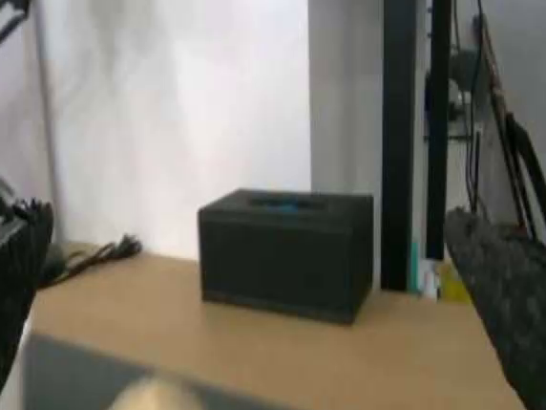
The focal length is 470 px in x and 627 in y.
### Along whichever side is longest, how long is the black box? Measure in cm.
Around 22.1 centimeters long.

